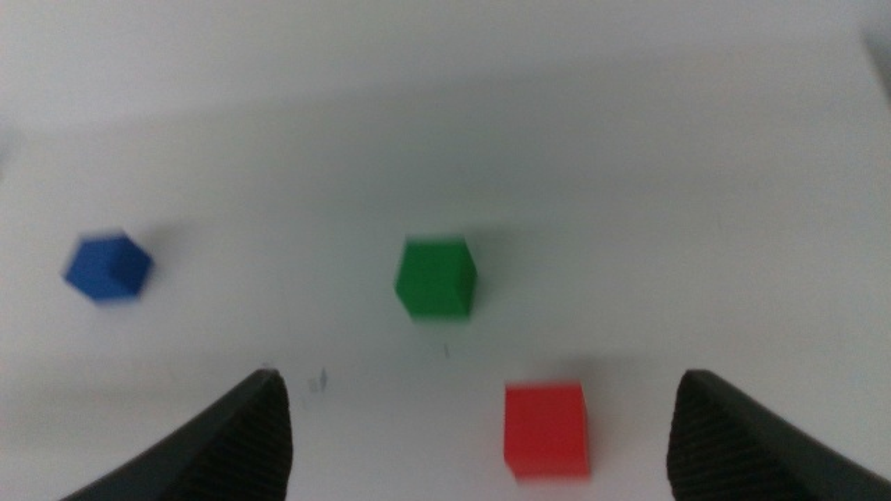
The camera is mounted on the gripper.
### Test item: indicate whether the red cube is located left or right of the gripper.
right

